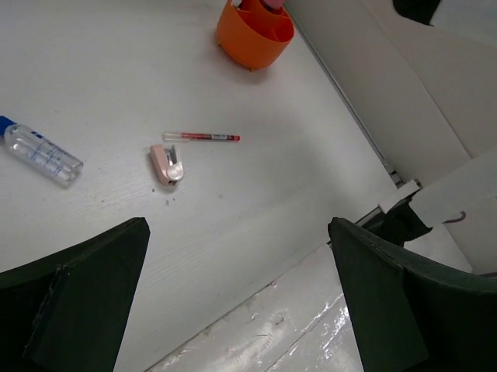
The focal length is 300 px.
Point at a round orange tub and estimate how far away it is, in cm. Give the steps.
Pixel: (254, 34)
Endpoints: (219, 22), (286, 45)
Size in the image = sqrt((286 - 219)^2 + (45 - 22)^2) = 71 px
True size: about 14.0 cm
Distance = focal length * true size / size in the image = 300 * 14.0 / 71 = 59.2 cm
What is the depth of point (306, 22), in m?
0.874
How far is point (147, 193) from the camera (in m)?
0.437
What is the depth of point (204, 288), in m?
0.424
